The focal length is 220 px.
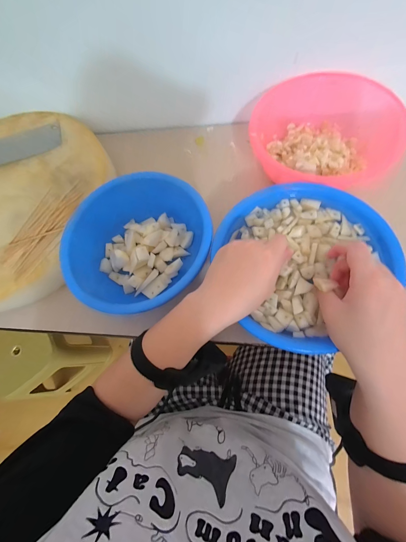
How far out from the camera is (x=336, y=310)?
22.8 cm

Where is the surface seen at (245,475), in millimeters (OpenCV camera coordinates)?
(49, 237, 260)

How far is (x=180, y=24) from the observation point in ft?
2.09

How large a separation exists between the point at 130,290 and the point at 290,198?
288 mm

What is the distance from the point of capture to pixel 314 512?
208 mm

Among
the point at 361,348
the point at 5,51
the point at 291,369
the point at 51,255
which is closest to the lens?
the point at 361,348

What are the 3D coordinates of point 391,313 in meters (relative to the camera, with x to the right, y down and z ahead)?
(0.169, 0.038, 0.200)

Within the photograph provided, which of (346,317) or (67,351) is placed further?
(67,351)

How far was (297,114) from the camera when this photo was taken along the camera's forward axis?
1.401ft

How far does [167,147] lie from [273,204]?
276mm

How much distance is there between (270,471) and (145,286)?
0.938ft

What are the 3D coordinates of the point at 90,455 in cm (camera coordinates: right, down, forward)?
(-12.7, 20.8, 25.3)

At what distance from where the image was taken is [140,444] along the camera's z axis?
24.7cm

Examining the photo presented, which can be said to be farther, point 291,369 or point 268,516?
point 291,369

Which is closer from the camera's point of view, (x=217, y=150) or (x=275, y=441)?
(x=275, y=441)

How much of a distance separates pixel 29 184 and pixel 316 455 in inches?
27.88

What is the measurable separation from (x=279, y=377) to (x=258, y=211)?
33.8cm

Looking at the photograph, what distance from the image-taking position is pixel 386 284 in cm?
20.3

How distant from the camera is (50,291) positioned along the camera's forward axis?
0.39 m

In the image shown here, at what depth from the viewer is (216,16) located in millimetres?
637

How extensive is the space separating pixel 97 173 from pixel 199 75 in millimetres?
575

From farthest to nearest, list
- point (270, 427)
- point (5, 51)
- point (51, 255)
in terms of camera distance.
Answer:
point (5, 51) > point (270, 427) > point (51, 255)

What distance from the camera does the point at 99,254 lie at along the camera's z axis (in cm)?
38.5
